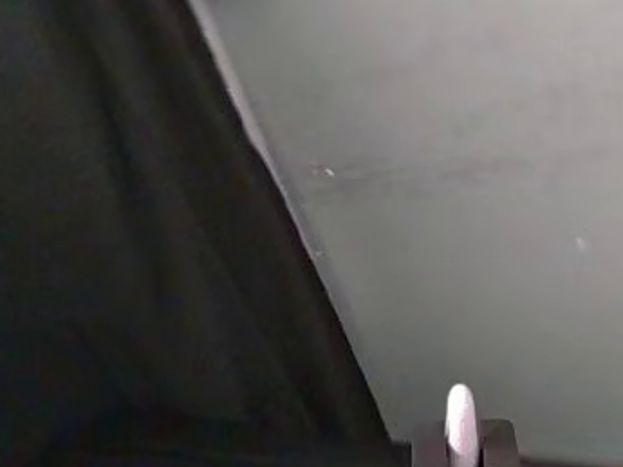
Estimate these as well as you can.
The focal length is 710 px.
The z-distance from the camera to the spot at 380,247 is 93.8 cm.
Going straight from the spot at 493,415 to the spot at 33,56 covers 72.6 cm.
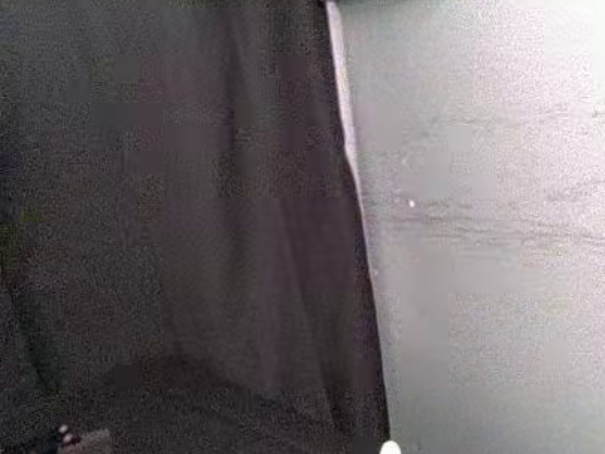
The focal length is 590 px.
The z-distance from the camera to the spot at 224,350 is 84.7 cm.
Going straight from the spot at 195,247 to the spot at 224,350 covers 15.7 cm.
